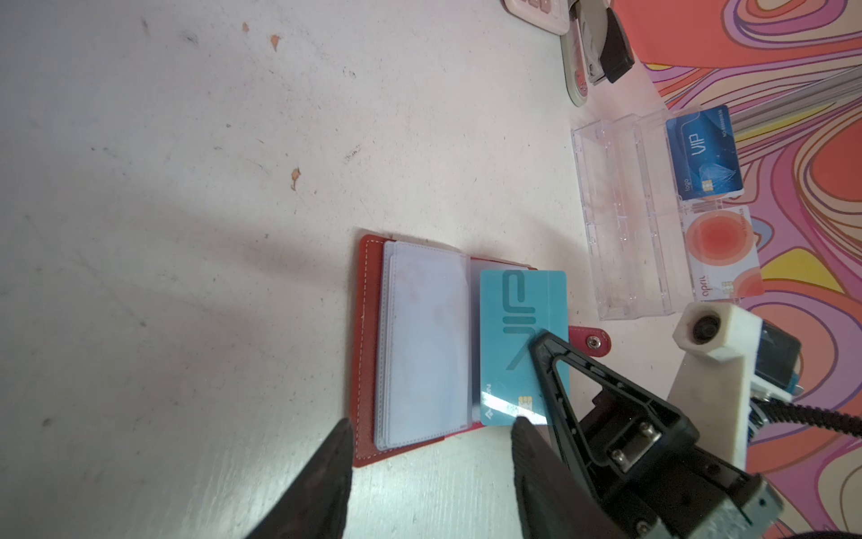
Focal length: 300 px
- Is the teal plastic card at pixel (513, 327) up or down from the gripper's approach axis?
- down
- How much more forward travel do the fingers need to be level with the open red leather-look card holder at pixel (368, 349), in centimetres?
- 5.6 cm
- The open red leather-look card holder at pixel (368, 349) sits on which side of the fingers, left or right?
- left
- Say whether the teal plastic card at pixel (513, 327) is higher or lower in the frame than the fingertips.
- higher
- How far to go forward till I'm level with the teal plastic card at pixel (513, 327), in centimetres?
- 8.7 cm
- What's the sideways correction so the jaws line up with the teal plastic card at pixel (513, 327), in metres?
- right: 0.051 m
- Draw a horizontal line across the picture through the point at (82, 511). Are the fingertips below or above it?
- above
